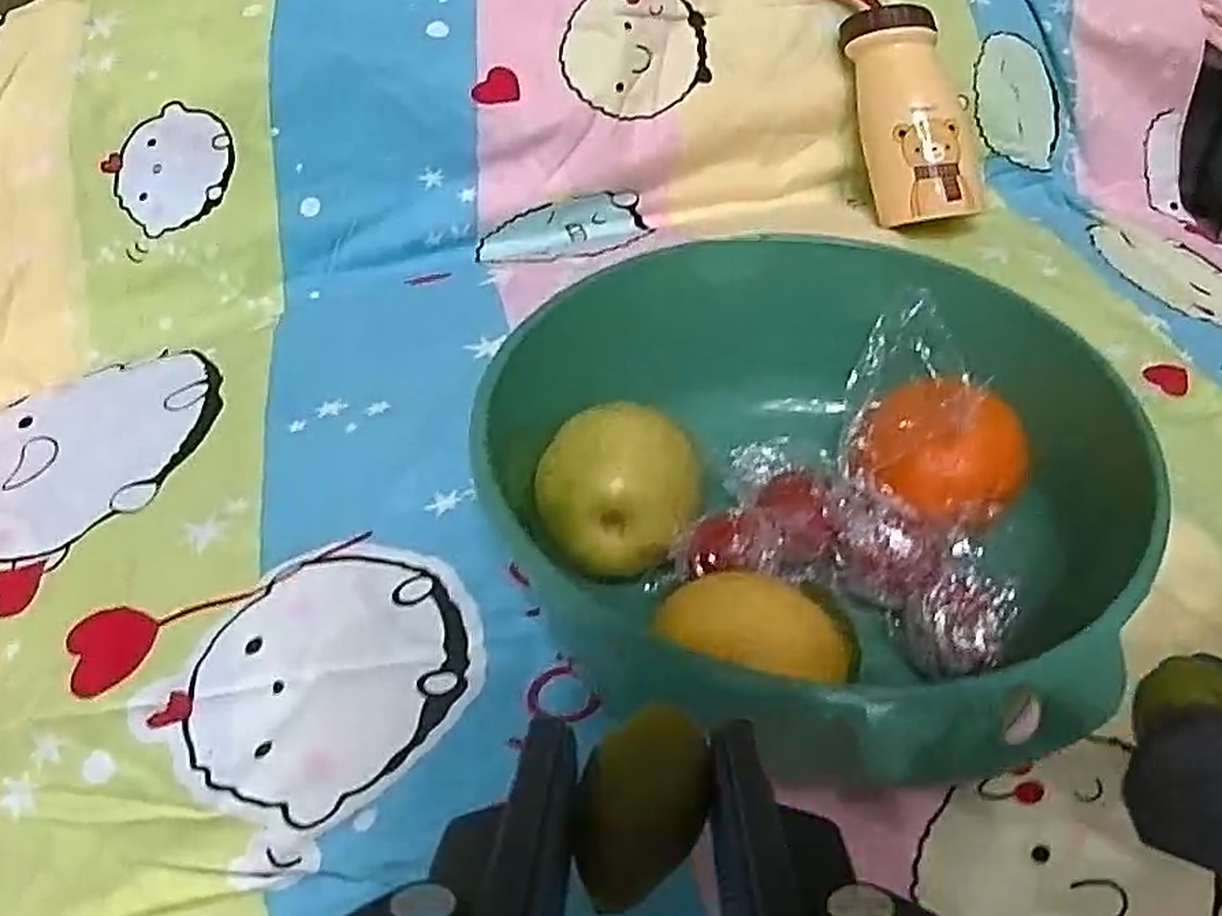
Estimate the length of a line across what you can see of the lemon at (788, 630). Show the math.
Real size ≈ 5.4 cm
Edges: (668, 596), (855, 650)
Size in the image = √((855 − 668)² + (650 − 596)²) = 195 px
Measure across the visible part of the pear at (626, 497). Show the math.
Real size ≈ 5.1 cm
Edges: (548, 443), (681, 535)
Size in the image = √((681 − 548)² + (535 − 443)²) = 162 px
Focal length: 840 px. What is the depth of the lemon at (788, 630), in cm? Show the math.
Depth = focal length × real size ÷ size in the image = 840 × 5.4 ÷ 195 = 23.3 cm
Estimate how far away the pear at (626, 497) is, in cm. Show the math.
Depth = focal length × real size ÷ size in the image = 840 × 5.1 ÷ 162 = 26.4 cm
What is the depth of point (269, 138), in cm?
40.0
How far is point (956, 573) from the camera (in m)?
0.24
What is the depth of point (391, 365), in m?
0.38
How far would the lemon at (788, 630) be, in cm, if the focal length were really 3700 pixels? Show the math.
Depth = focal length × real size ÷ size in the image = 3700 × 5.4 ÷ 195 = 102.5 cm
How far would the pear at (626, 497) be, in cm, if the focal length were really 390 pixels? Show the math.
Depth = focal length × real size ÷ size in the image = 390 × 5.1 ÷ 162 = 12.3 cm
